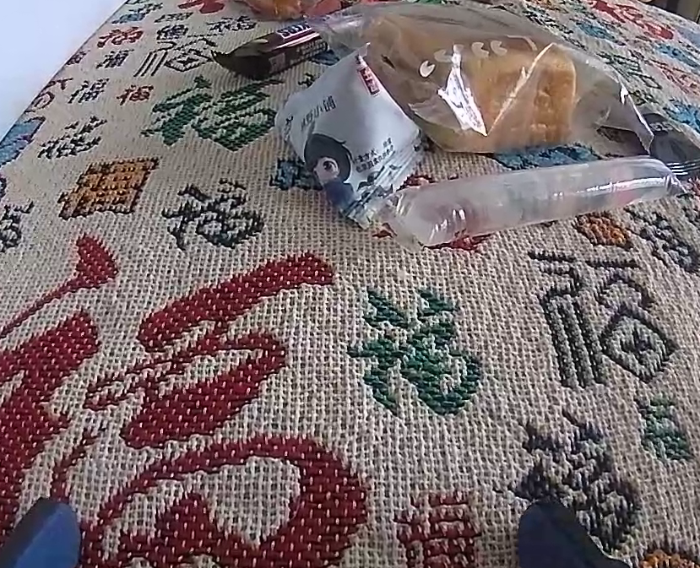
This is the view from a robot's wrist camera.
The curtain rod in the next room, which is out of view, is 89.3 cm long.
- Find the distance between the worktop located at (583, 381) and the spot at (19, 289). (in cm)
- 18.2 cm
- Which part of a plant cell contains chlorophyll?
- The chloroplast
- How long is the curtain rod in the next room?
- 89.3 cm
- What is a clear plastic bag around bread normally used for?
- Keeping the bread fresh and clean
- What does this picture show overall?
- Several packaged items, including bread in a clear bag, lie on a beige woven cloth covered in colourful Chinese characters, with two dark gripper tips at the bottom edge.
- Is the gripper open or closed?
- The gripper is open.
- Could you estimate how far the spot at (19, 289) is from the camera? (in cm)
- 14.9 cm
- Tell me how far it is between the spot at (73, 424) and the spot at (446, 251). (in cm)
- 12.7 cm
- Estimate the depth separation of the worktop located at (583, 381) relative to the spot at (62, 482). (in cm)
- 3.4 cm
